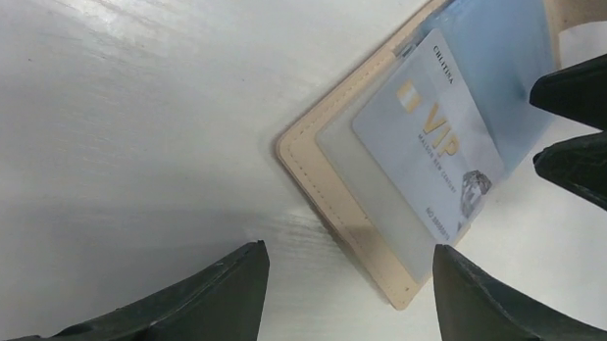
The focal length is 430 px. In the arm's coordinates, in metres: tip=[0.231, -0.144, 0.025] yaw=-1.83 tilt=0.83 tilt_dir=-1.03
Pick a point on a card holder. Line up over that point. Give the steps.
Card holder: at (500, 16)
Going straight down, the gripper lands at: (317, 232)
Error right in the picture ≈ 0.098 m
Error up in the picture ≈ 0.083 m
Picture right, in the arm's axes = (cos(yaw), sin(yaw)) = (cos(-1.83), sin(-1.83)) = (-0.256, -0.967)
Picture up, in the arm's axes = (-sin(yaw), cos(yaw)) = (0.967, -0.256)
Move = error right × picture right + error up × picture up = 0.098 × (-0.256, -0.967) + 0.083 × (0.967, -0.256) = (0.055, -0.116) m
New position = tip + move = (0.231, -0.144) + (0.055, -0.116) = (0.286, -0.260) m
Length of the move = √(0.055² + (-0.116)²) = 0.128 m
Already lined up (within 0.02 m)? 0.128 ≥ 0.02, so no
